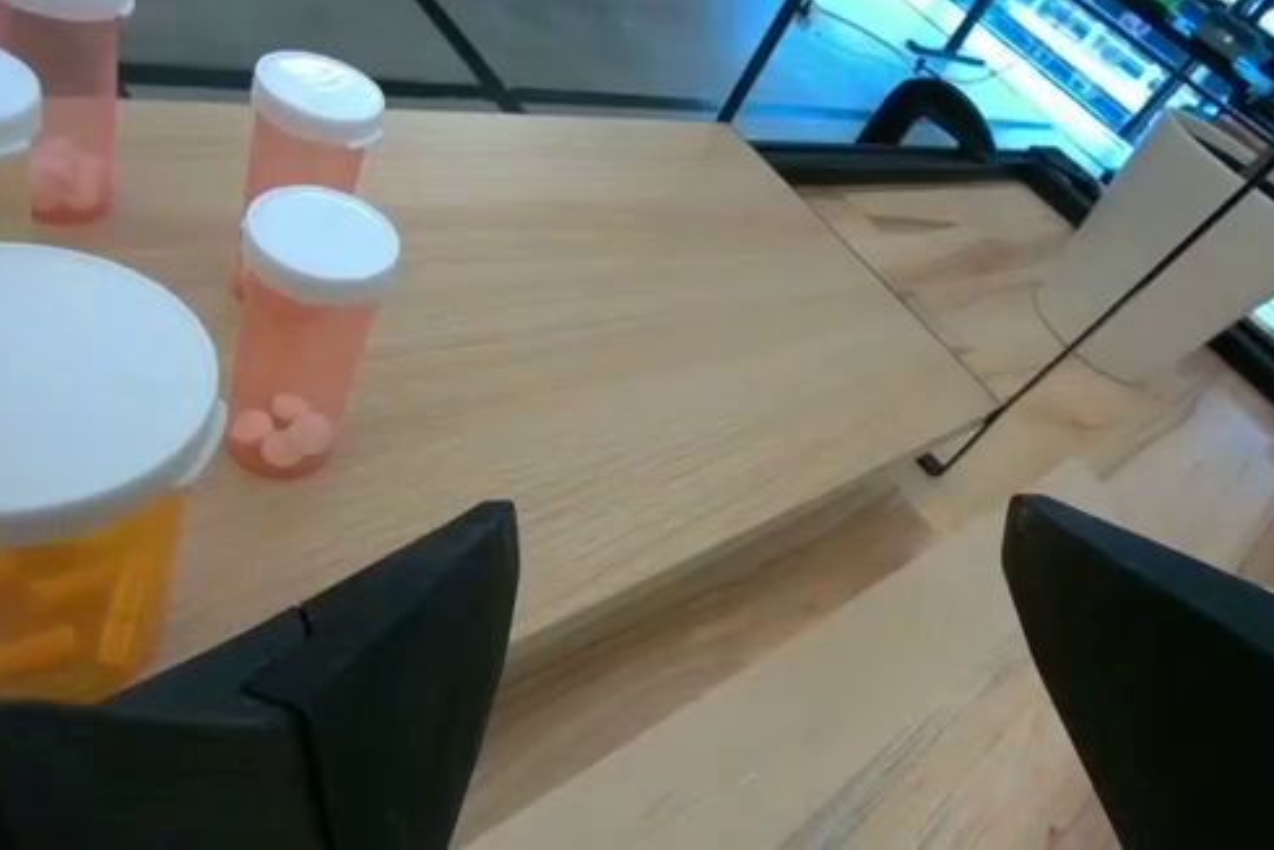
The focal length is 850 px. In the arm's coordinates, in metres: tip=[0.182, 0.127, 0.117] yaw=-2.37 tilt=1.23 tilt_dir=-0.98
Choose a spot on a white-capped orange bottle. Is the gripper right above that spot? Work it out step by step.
White-capped orange bottle: pixel (32, 380)
Spot straight below the gripper: (532, 787)
Offset right in the picture ≈ -0.086 m
Offset up in the picture ≈ 0.003 m
Picture right, in the arm's axes = (cos(yaw), sin(yaw)) = (cos(-2.37), sin(-2.37)) = (-0.717, -0.697)
Picture up, in the arm's axes = (-sin(yaw), cos(yaw)) = (0.697, -0.717)
Move = offset right × picture right + offset up × picture up = -0.086 × (-0.717, -0.697) + 0.003 × (0.697, -0.717) = (0.064, 0.058) m
Target = tip + move = (0.182, 0.127) + (0.064, 0.058) = (0.246, 0.185) m
Distance to move = √(0.064² + 0.058²) = 0.086 m
Lined up (within 0.02 m)? 0.086 ≥ 0.02, so no
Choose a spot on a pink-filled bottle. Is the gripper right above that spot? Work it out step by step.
Pink-filled bottle: pixel (321, 240)
Spot straight below the gripper: (532, 787)
Offset right in the picture ≈ -0.069 m
Offset up in the picture ≈ 0.059 m
Picture right, in the arm's axes = (cos(yaw), sin(yaw)) = (cos(-2.37), sin(-2.37)) = (-0.717, -0.697)
Picture up, in the arm's axes = (-sin(yaw), cos(yaw)) = (0.697, -0.717)
Move = offset right × picture right + offset up × picture up = -0.069 × (-0.717, -0.697) + 0.059 × (0.697, -0.717) = (0.091, 0.006) m
Target = tip + move = (0.182, 0.127) + (0.091, 0.006) = (0.273, 0.133) m
Distance to move = √(0.091² + 0.006²) = 0.091 m
Lined up (within 0.02 m)? 0.091 ≥ 0.02, so no
